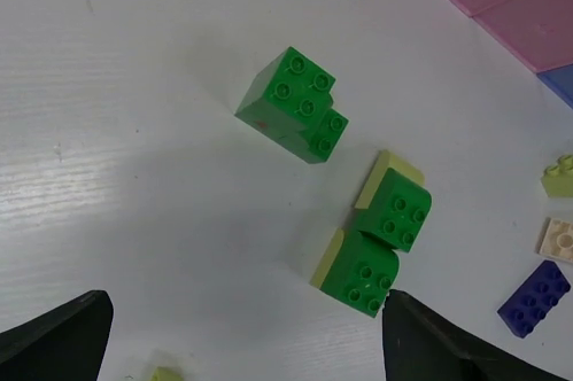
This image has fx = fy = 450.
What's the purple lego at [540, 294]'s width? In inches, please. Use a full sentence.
To grasp the purple lego at [540, 294], the gripper must open about 1.2 inches.
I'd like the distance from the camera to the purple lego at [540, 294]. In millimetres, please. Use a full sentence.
The depth of the purple lego at [540, 294] is 375 millimetres.
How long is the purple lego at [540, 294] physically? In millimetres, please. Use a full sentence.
Tip to tip, the purple lego at [540, 294] measures about 66 millimetres.
